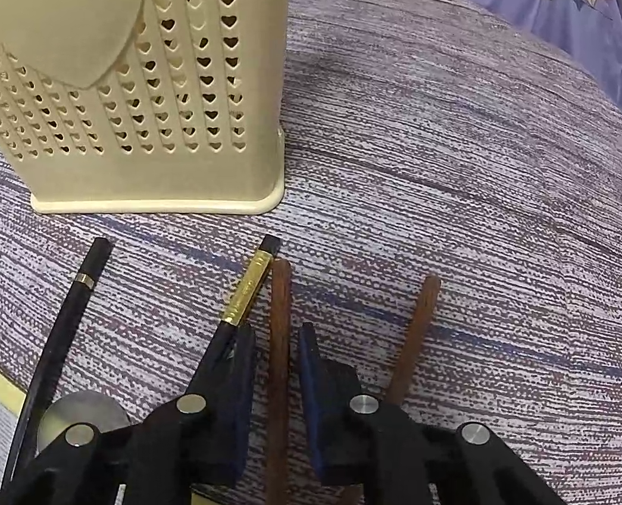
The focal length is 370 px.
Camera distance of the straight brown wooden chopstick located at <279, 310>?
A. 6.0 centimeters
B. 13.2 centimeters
B
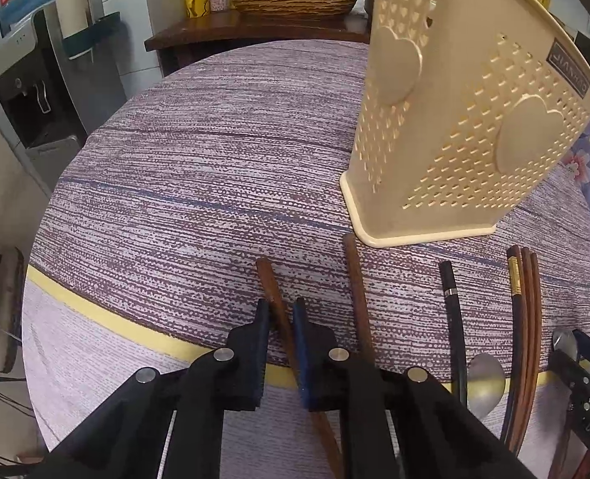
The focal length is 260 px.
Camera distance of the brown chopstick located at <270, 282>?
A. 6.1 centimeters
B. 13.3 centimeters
B
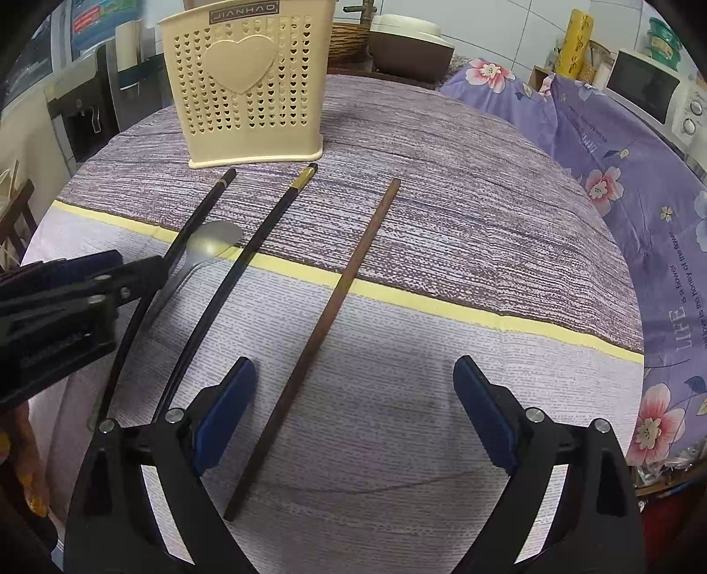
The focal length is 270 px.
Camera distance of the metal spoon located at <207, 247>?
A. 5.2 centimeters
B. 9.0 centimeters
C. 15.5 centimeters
C
